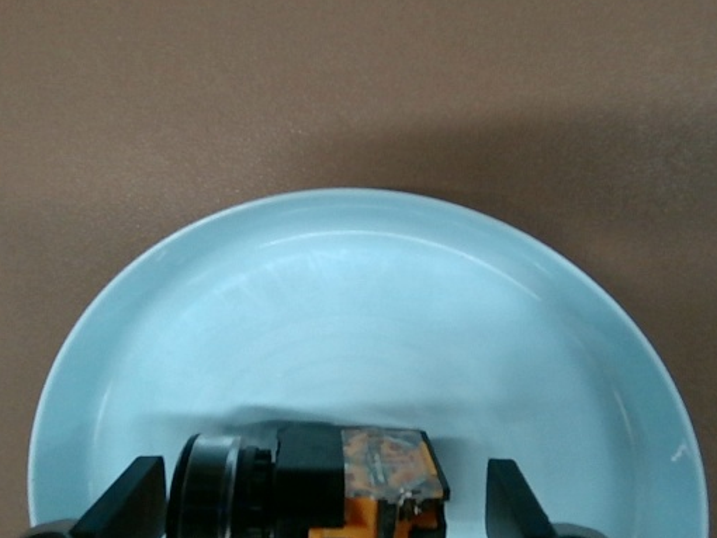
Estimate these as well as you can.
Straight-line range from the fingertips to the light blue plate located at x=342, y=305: 58 millimeters.
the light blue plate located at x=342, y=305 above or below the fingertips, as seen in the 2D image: Above.
